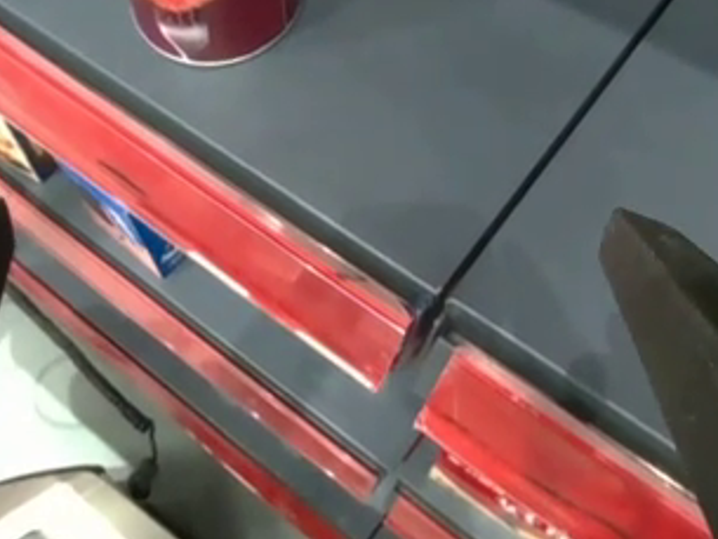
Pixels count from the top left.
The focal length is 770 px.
In three-dimensional space, how far apart are pixel (690, 436) and pixel (577, 526), in cm?
Answer:
16.3 centimeters
Tell me how far into the scene pixel (690, 436) sits, measured from the camera. (in cm)
Answer:
10.6 centimeters
what's the real distance pixel (361, 76) to pixel (646, 467)
(in cm)
Answer:
16.5 centimeters
In terms of distance to the camera, which is greater: pixel (646, 467) or pixel (547, 198)?
Answer:
pixel (547, 198)
Say the depth of pixel (361, 76). (in cm)
Answer:
29.8 centimeters
Tell me if pixel (109, 245) is beyond 30 centimeters from the camera.
Answer:
yes
